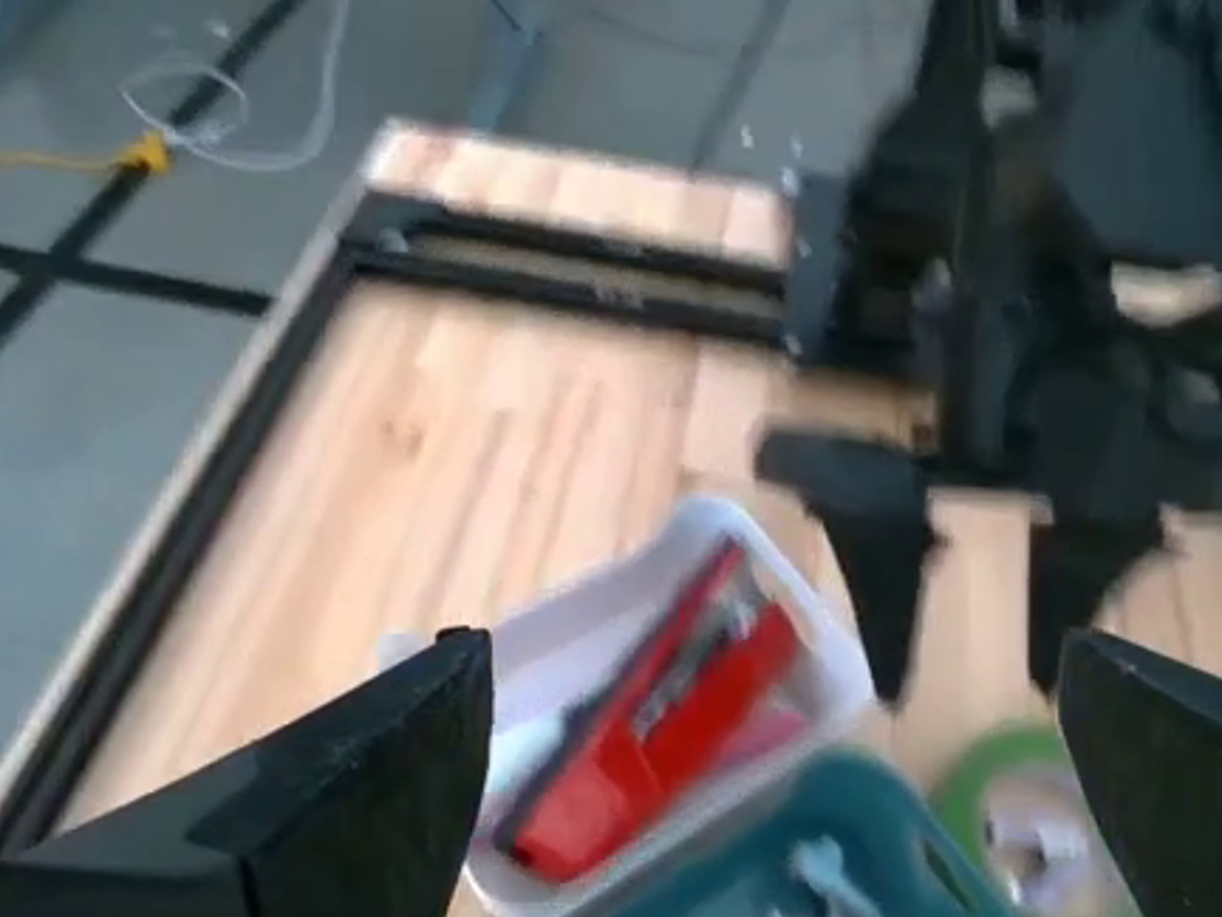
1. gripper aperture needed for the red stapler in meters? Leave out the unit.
0.056
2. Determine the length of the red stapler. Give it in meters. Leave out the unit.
0.171
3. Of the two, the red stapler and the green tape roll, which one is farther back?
green tape roll
